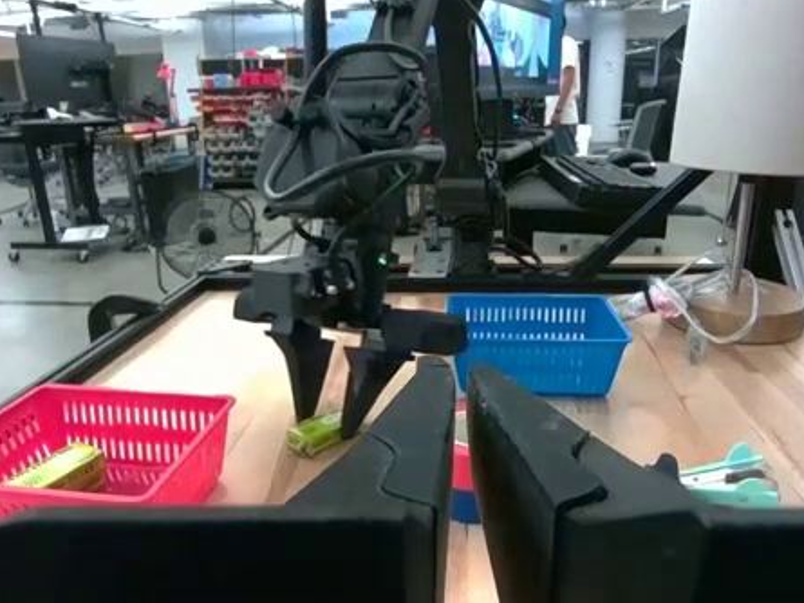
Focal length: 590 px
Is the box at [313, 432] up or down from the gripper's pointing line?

Move down.

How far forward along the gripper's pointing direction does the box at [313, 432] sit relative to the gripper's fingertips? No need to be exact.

The box at [313, 432]: 11 in.

